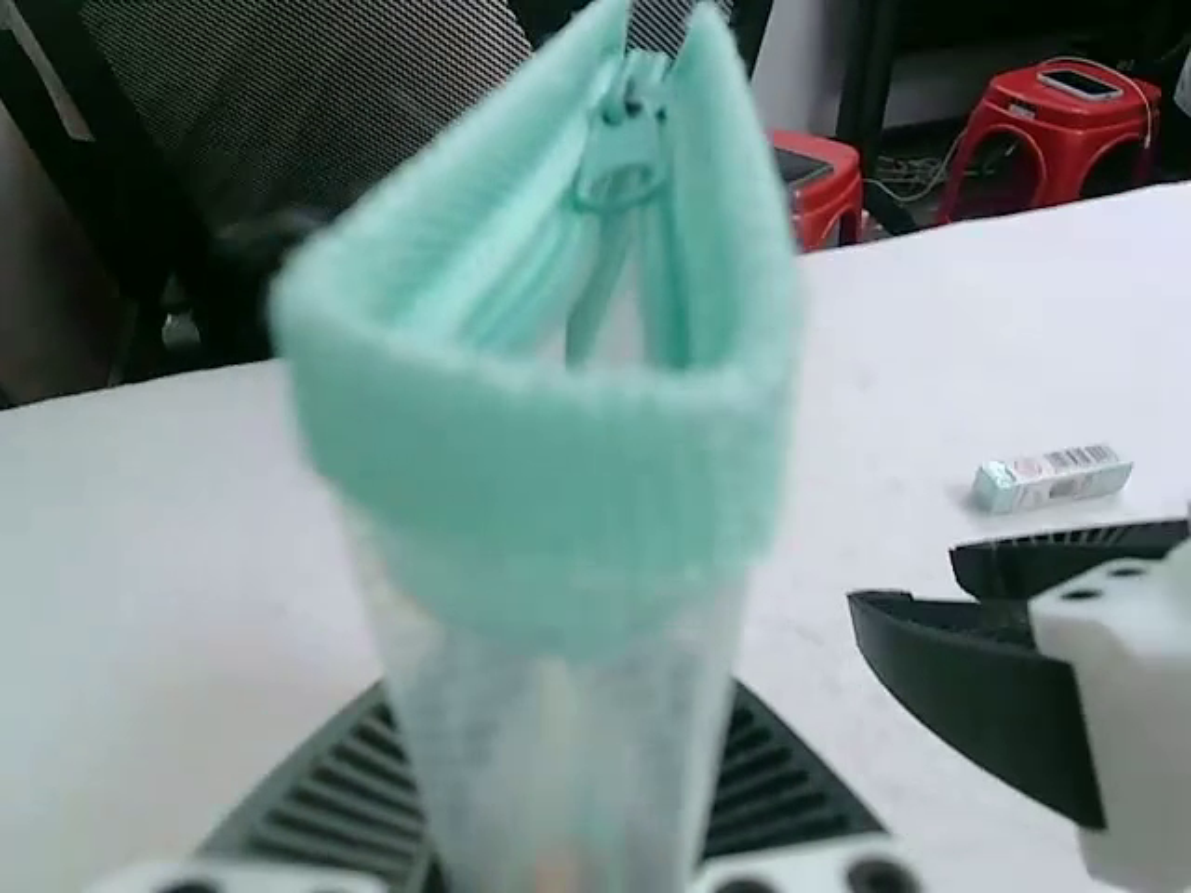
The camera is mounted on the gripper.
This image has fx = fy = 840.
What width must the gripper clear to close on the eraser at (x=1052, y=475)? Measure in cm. 2.0 cm
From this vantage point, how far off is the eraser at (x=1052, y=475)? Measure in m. 0.330 m
